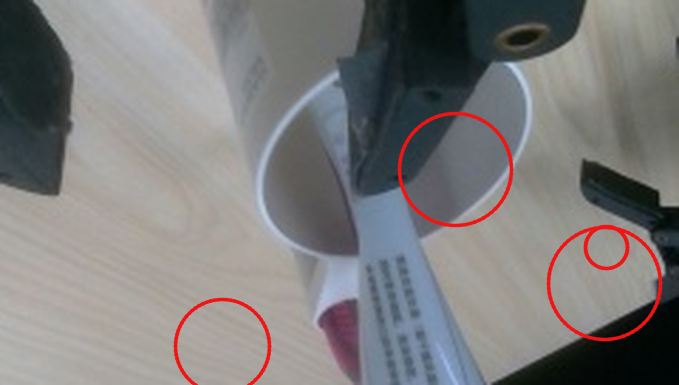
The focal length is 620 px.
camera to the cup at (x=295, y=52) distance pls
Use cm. ~15.3 cm.
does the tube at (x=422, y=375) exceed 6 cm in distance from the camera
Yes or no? Yes.
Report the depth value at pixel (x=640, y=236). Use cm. ~44.9 cm.
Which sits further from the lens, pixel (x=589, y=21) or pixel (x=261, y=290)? Pixel (x=261, y=290).
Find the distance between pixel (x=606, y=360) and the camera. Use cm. ~63.8 cm.
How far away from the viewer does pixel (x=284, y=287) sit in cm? ~36.2 cm.
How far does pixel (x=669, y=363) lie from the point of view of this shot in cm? ~61.9 cm.
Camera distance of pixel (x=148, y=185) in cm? ~27.4 cm.
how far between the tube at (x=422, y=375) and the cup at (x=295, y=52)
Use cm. ~8.4 cm.
